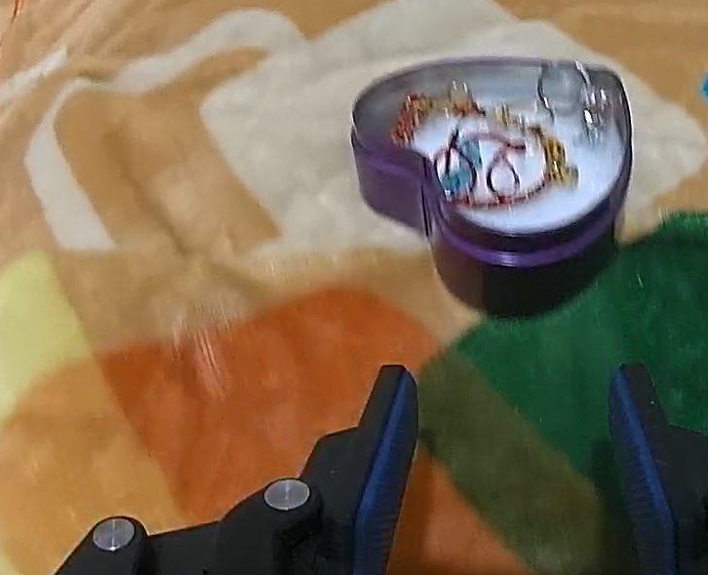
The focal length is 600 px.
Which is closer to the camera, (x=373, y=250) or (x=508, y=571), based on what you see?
(x=508, y=571)

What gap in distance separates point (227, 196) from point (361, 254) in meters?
0.061

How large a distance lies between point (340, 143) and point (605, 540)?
0.561ft

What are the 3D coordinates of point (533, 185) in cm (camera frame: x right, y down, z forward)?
(5.7, -3.3, 18.3)

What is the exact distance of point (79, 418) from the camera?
0.144m

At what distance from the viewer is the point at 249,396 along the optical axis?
0.165 metres

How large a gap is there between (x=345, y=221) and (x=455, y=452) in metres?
0.094

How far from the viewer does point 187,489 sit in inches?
5.14

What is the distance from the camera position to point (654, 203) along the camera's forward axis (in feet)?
0.635

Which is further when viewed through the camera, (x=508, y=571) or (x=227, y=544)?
(x=508, y=571)

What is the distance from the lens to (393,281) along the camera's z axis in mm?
191

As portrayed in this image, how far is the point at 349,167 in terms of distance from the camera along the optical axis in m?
0.228

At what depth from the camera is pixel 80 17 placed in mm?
358

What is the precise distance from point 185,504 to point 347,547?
0.204 feet

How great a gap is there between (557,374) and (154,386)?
11.5 centimetres

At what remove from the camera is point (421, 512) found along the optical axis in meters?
0.135

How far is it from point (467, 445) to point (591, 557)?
44 mm

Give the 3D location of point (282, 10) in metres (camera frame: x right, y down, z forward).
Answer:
(-0.041, -0.131, 0.269)

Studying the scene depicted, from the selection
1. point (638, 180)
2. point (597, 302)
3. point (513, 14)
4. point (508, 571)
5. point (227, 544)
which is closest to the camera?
point (227, 544)

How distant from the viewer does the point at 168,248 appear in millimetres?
203

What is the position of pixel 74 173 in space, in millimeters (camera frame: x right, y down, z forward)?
(-116, -41, 222)

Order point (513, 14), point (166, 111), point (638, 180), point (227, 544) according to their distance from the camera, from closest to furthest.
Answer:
point (227, 544), point (638, 180), point (166, 111), point (513, 14)

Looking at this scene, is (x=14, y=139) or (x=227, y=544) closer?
(x=227, y=544)
